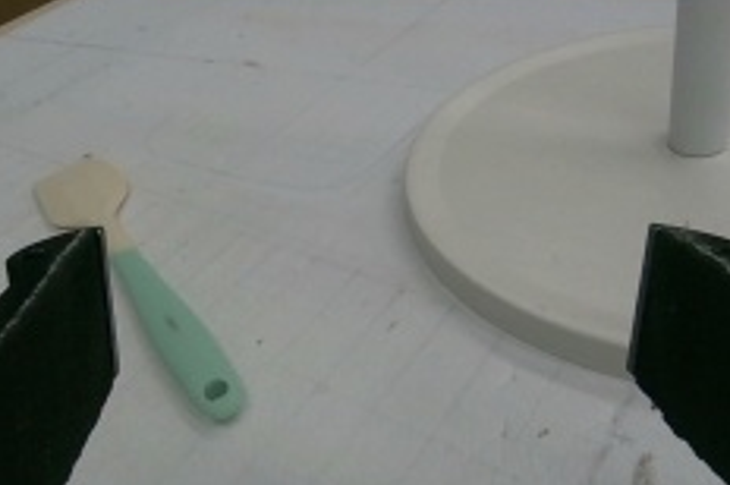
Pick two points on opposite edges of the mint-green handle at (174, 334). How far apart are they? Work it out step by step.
True size ≈ 1.6 cm
Endpoints: (157, 347), (198, 318)
Size in the image = √((198 - 157)² + (347 - 318)²) = 50 px
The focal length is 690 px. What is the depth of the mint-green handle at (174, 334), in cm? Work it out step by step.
Depth = focal length × true size / size in the image = 690 × 1.6 / 50 = 22.1 cm
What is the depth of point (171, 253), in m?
0.28
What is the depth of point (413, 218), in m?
0.25
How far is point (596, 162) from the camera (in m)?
0.25
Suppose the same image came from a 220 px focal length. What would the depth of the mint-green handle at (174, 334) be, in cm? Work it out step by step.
Depth = focal length × true size / size in the image = 220 × 1.6 / 50 = 7.0 cm
